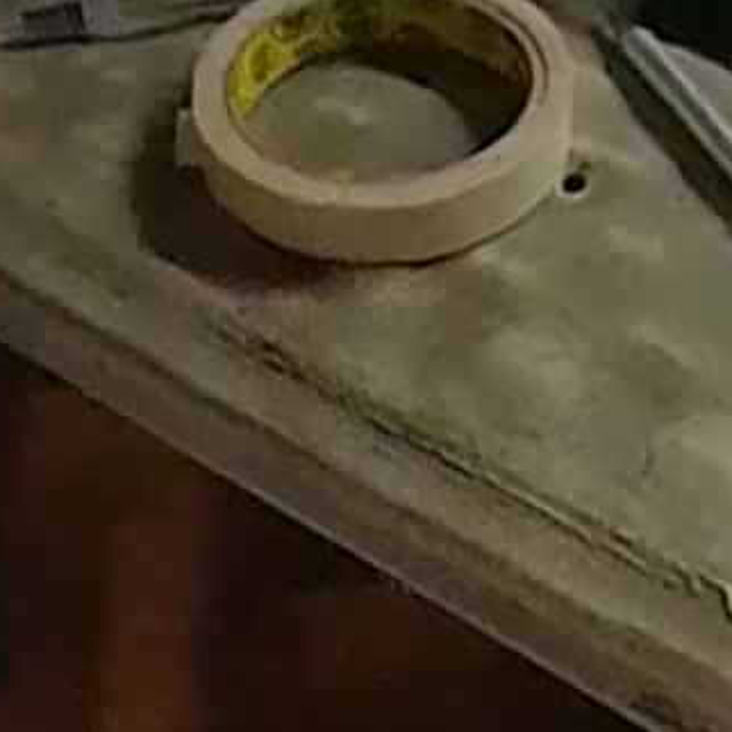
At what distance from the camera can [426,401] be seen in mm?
346

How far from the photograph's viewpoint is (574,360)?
0.356 meters

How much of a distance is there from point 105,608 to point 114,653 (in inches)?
1.65

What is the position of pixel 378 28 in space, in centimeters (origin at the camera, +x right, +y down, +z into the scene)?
(0.3, -9.1, 42.9)

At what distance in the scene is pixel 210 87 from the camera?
40.9 centimetres

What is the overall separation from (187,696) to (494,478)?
2.986ft

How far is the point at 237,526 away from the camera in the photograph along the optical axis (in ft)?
3.962

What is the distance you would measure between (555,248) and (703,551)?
0.308 feet

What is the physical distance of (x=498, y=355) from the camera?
1.171 ft

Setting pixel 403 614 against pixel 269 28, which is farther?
pixel 403 614

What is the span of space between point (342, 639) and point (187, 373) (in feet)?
2.712

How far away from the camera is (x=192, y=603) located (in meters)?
1.221

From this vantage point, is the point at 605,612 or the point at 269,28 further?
the point at 269,28

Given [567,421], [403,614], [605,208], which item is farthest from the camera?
[403,614]

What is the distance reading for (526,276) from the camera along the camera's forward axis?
14.77 inches

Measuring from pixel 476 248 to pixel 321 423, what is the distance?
5.8 cm

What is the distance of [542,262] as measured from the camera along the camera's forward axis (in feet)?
1.232

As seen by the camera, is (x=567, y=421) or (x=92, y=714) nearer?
(x=567, y=421)

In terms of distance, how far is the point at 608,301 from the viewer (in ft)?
1.188

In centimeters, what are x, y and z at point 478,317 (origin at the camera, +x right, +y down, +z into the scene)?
(2.6, -1.1, 36.4)

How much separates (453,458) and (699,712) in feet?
0.237

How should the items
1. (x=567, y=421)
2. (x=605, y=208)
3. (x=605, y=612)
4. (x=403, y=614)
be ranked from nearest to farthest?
(x=605, y=612) < (x=567, y=421) < (x=605, y=208) < (x=403, y=614)

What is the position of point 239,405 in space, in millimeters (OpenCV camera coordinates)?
(-29, 9, 374)
